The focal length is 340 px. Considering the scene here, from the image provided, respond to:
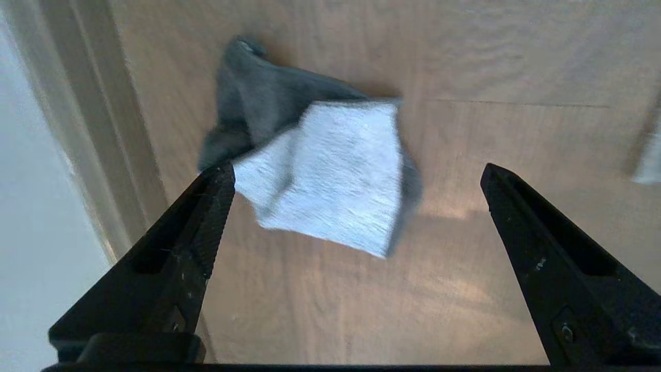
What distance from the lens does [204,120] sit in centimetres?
28.8

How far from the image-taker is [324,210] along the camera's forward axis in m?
0.286

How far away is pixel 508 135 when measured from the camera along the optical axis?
250 mm

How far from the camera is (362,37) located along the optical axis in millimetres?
234

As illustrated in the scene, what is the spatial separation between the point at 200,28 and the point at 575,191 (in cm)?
31.5

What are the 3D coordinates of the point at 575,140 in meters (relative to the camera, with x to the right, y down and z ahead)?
(0.179, -0.038, 0.244)

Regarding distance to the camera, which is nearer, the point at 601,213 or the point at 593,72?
the point at 593,72

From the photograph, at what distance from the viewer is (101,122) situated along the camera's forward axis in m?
0.265

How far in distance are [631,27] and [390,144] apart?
0.527 ft

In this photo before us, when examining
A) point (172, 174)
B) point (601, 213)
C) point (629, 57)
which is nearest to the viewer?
point (629, 57)

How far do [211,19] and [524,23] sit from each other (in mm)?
215

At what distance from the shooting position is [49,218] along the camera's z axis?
24.0 cm

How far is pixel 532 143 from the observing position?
25.0 centimetres

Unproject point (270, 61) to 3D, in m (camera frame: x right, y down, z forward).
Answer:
(-0.044, -0.098, 0.252)

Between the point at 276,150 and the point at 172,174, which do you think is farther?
the point at 172,174

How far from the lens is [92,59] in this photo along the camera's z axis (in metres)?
0.250

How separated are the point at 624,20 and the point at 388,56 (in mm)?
142

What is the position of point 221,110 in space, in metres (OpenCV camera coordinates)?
(-0.088, -0.066, 0.274)

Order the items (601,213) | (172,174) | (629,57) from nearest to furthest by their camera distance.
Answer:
(629,57)
(601,213)
(172,174)

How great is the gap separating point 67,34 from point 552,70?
33.2 centimetres

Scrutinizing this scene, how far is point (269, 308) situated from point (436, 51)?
1.067 feet

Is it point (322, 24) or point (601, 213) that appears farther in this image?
point (601, 213)

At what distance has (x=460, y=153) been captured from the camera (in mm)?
264
